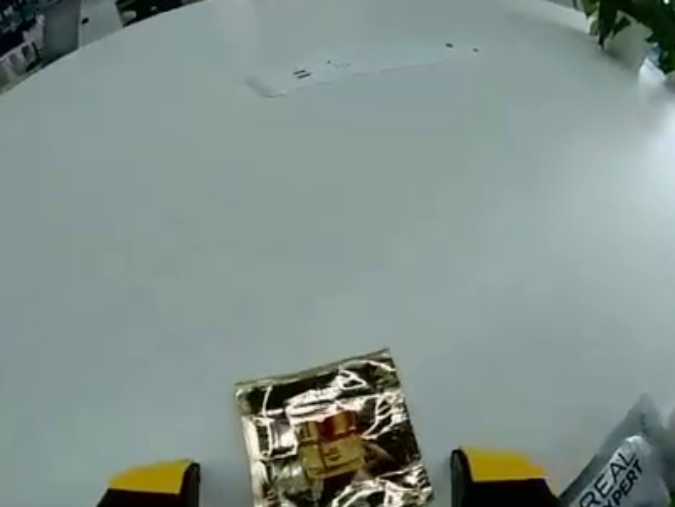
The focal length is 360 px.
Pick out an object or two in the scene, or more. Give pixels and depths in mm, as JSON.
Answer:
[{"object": "white worktop", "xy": [278, 194], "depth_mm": 198}, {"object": "crinkled sachet", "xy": [330, 443], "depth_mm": 118}]

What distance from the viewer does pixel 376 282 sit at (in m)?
0.16

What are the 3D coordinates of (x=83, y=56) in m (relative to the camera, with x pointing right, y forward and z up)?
(-0.462, 0.464, 0.390)

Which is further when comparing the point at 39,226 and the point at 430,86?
the point at 430,86

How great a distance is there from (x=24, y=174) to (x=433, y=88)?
1.277ft

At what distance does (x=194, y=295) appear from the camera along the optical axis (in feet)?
0.52

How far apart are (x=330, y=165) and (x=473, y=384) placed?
0.15m

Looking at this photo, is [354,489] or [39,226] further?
[39,226]

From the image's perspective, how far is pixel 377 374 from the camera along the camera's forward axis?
13.6 cm

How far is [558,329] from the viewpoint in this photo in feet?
0.48

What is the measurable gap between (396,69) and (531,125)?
5.27 inches

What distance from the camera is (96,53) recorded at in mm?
455

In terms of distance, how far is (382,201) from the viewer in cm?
19.5

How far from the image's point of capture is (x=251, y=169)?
212 millimetres

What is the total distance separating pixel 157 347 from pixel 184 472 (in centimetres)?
7.1

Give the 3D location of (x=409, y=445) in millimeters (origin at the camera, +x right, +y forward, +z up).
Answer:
(28, 118, -71)

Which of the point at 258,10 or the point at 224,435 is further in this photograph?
the point at 258,10

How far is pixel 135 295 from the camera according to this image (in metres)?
0.16
